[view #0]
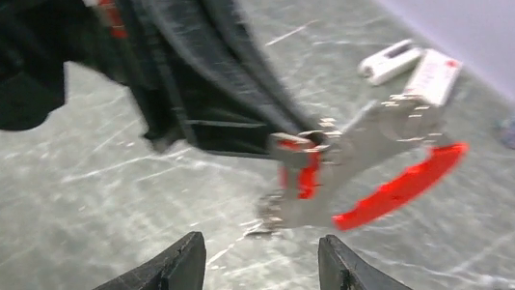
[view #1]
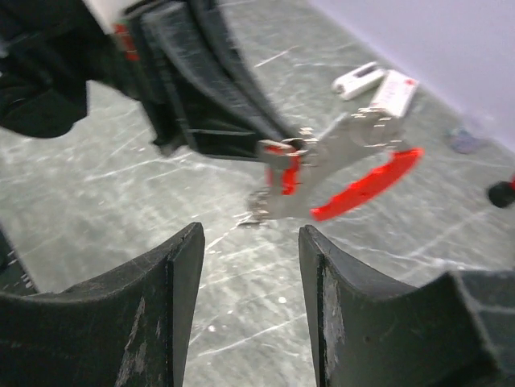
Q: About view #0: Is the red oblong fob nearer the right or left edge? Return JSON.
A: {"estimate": "right"}
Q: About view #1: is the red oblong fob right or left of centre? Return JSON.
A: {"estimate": "right"}
